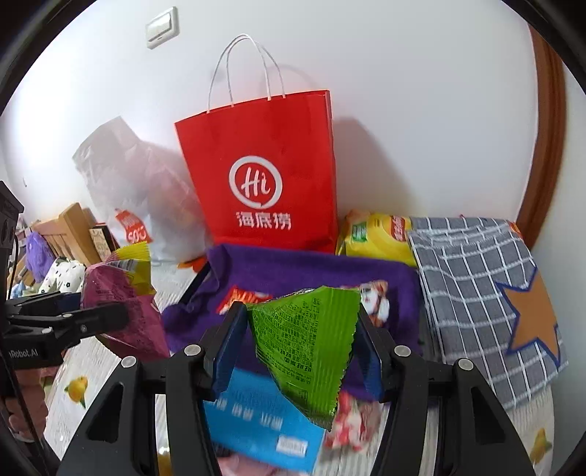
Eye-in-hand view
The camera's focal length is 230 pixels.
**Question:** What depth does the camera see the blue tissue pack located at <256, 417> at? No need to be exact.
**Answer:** Estimated at 159 millimetres.

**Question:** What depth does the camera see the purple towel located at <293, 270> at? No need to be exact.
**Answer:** Estimated at 372 millimetres.

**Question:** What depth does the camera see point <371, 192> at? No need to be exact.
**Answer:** Estimated at 408 millimetres.

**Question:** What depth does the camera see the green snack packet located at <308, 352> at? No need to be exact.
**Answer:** Estimated at 79 millimetres.

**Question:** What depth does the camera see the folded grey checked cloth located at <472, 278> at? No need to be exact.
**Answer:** Estimated at 279 millimetres.

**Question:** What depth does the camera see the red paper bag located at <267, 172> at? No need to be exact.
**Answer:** Estimated at 296 millimetres.

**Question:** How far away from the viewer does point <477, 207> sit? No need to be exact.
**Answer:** Depth: 366 millimetres.

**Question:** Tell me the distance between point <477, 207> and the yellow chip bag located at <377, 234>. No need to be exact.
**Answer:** Approximately 262 millimetres.

